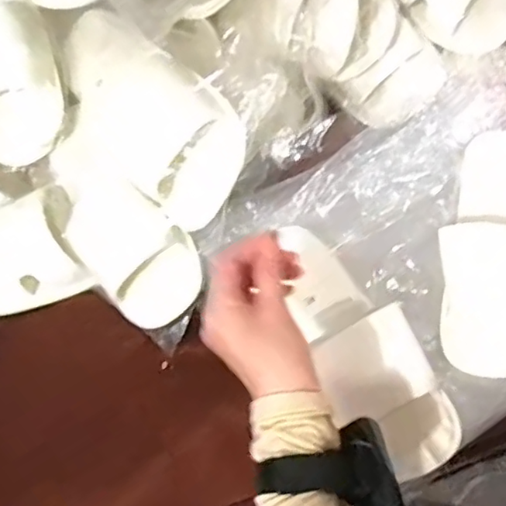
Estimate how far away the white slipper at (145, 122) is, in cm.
53.7
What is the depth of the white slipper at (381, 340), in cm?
53.7
